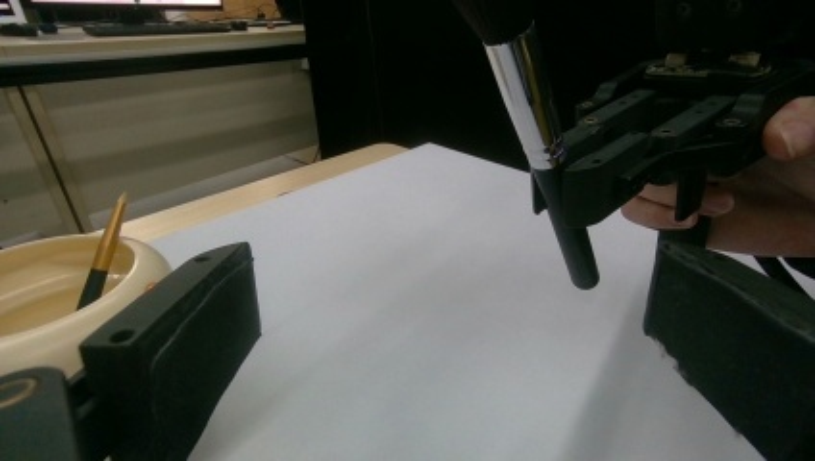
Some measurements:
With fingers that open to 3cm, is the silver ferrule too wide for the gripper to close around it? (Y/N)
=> N
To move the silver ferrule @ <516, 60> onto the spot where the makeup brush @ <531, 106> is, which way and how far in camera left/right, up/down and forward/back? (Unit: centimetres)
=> 0.7cm right; 1.0cm down; 0.9cm forward
